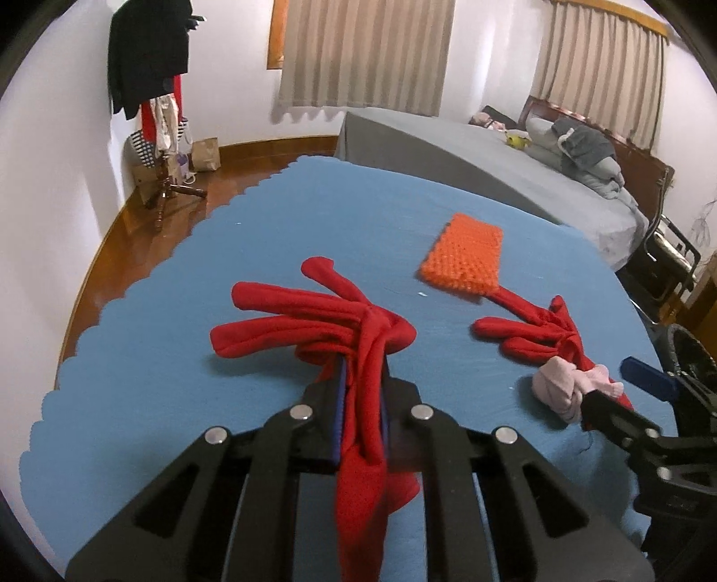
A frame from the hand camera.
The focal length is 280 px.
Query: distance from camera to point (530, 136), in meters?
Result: roughly 1.47 m
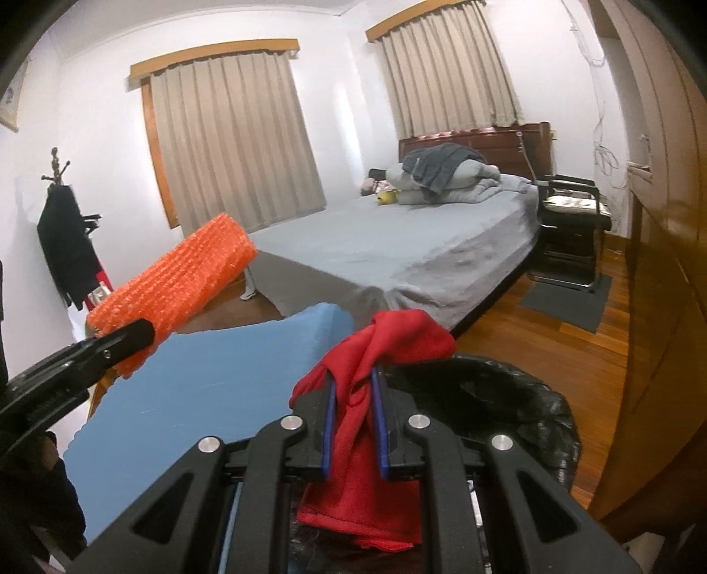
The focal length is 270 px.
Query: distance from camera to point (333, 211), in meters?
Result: roughly 2.19 m
